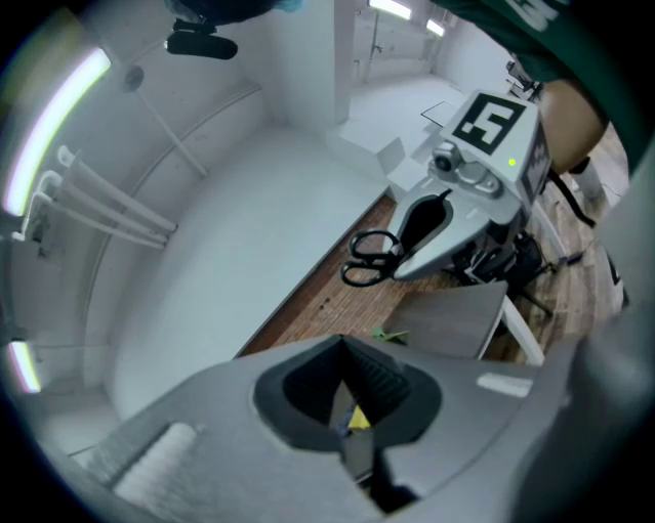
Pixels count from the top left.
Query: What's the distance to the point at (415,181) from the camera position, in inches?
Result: 44.5 in
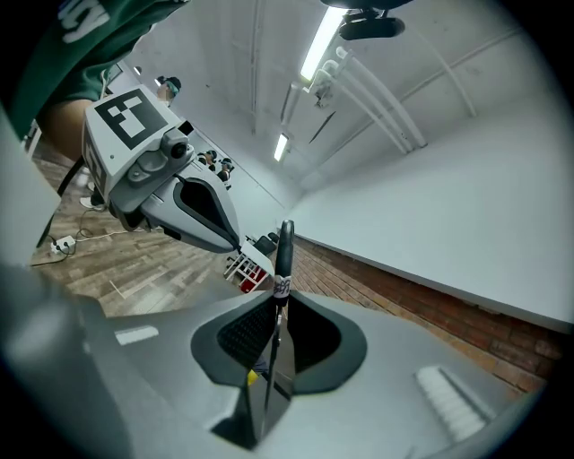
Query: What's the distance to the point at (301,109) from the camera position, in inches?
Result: 65.6 in
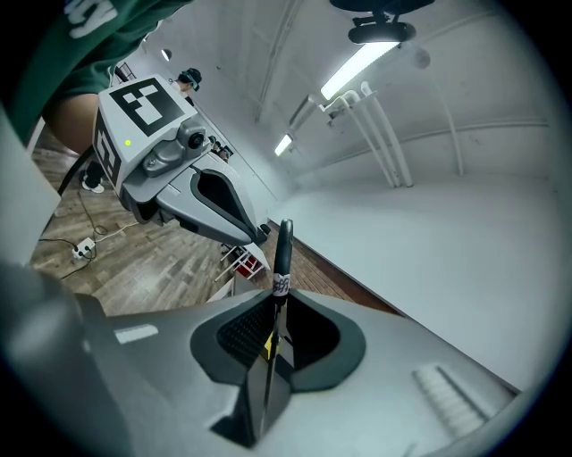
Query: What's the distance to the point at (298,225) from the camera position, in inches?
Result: 105.3 in
